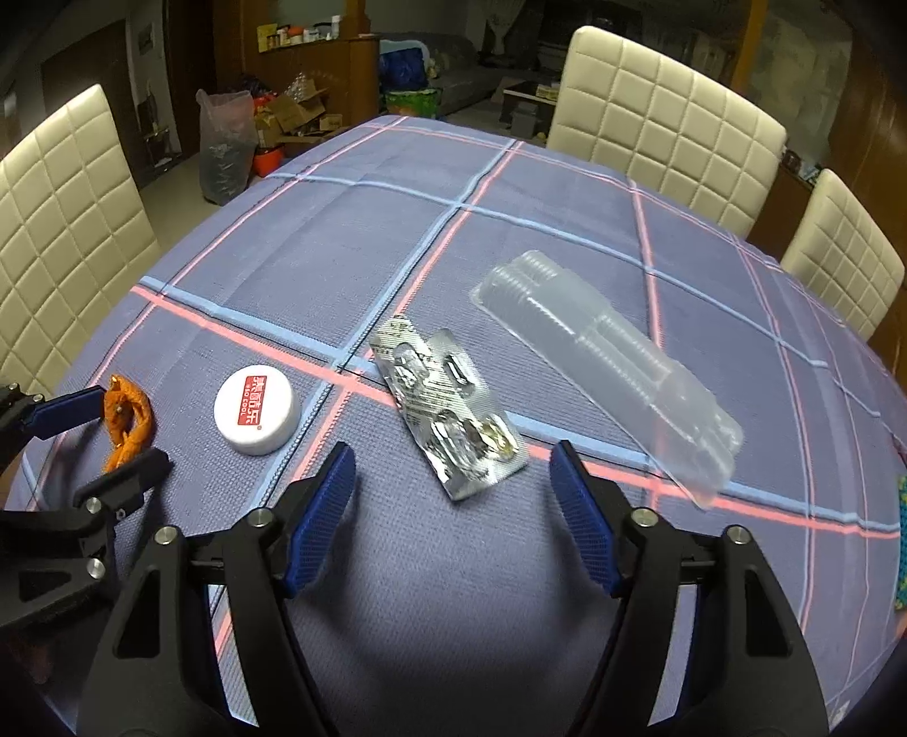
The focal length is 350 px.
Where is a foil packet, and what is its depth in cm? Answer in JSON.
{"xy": [454, 418], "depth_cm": 12.0}
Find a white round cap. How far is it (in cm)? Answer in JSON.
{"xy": [256, 407], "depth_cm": 12.7}
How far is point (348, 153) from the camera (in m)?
0.302
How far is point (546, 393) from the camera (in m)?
0.160
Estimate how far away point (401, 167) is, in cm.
28.4
